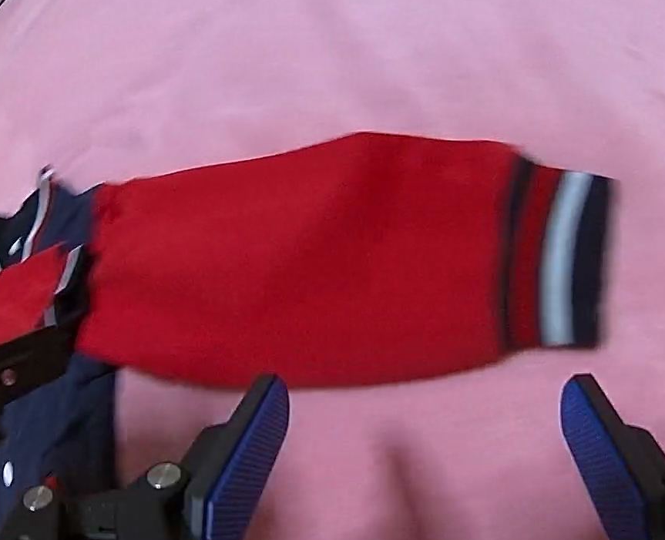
Operator: Depth of the point at 248,422 from the viewer? Answer in a sentence.
Robot: I'd estimate 0.098 m.
Operator: Please determine how far apart the point at 358,113 and the point at 527,304 are. Tell me briefly.
Robot: Roughly 0.116 m in a straight line.
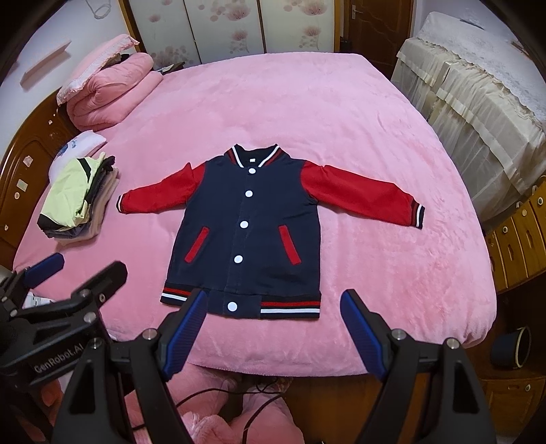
Operator: Depth of the point at 347,383 from the viewer? Answer in a sentence.
Robot: I'd estimate 0.635 m.
Operator: Please determine how far apart the point at 401,290 and the point at 120,300 are. Tell me briefly.
Robot: Roughly 0.586 m in a straight line.
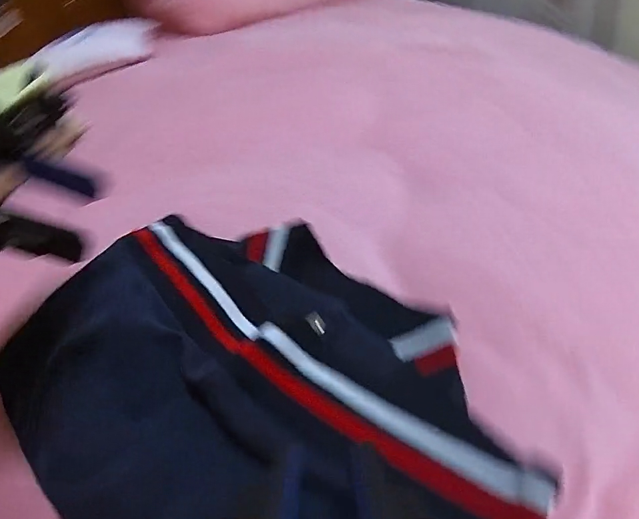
Operator: Depth of the point at 297,31 from the viewer? Answer in a sentence.
Robot: I'd estimate 0.806 m.
Operator: Please determine how far apart the point at 87,292 and the point at 484,182 are. Tell me briefly.
Robot: Roughly 0.303 m in a straight line.
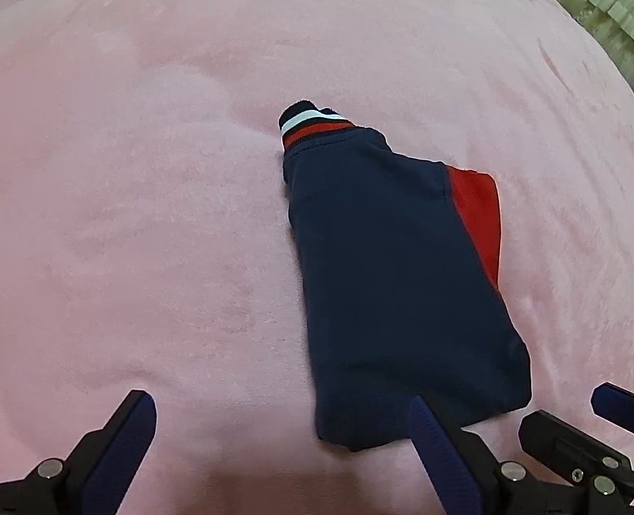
Operator: Depth of the point at 397,196 from the viewer? Answer in a sentence.
Robot: I'd estimate 0.208 m.
Operator: Please determine how far apart the point at 410,136 and the point at 69,45 are. Tell me briefly.
Robot: Roughly 0.441 m in a straight line.
